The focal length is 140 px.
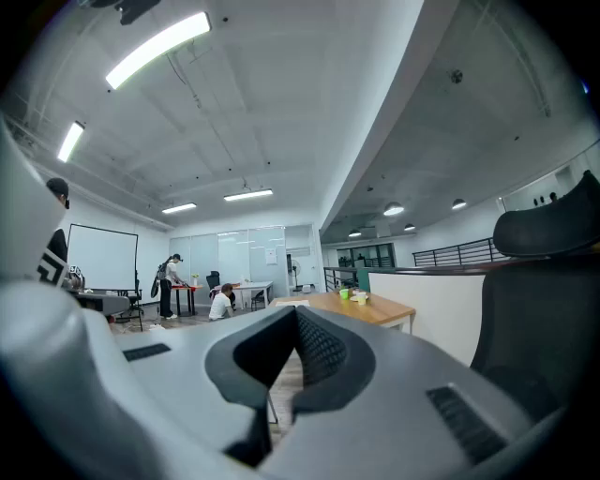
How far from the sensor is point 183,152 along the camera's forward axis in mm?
2501

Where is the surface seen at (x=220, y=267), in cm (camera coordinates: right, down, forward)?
(-243.5, 98.0, 410.5)

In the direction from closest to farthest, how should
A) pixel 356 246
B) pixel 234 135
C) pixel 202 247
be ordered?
pixel 234 135, pixel 202 247, pixel 356 246

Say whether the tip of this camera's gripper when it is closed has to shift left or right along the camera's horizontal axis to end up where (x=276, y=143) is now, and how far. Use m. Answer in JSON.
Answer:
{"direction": "left", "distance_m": 0.478}

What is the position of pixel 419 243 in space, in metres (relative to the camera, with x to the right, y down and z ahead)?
(5.372, 0.288, 5.093)

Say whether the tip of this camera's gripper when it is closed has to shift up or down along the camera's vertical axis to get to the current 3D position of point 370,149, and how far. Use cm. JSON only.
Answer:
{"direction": "up", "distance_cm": 96.0}

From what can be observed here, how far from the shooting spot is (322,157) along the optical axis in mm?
2789

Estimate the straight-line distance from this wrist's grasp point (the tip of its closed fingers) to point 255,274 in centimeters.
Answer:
427.6

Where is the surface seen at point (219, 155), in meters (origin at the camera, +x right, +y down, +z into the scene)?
(-1.884, -1.979, 2.891)

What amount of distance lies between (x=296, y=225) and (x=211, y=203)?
3.12 meters

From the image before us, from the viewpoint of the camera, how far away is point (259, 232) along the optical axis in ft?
14.24

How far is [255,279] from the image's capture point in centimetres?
401.1

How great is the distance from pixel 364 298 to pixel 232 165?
3991mm

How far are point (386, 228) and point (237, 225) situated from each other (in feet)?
18.69

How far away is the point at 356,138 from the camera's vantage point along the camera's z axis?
4.135ft

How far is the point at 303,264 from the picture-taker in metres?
5.16

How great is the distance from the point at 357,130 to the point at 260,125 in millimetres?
2064

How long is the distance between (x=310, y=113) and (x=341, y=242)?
4.34 meters

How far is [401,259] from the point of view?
197.88 inches

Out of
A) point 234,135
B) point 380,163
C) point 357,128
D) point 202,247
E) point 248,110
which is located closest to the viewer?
point 357,128

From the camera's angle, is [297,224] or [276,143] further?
[297,224]

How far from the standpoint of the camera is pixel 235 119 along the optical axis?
209.1 centimetres

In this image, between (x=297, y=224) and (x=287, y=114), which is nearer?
(x=287, y=114)

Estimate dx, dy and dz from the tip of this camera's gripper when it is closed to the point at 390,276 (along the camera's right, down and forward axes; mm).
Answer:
(674, 230, 783)

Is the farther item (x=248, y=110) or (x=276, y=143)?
(x=276, y=143)

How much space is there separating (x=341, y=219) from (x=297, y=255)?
2.26 meters

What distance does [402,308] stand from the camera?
68.4 cm
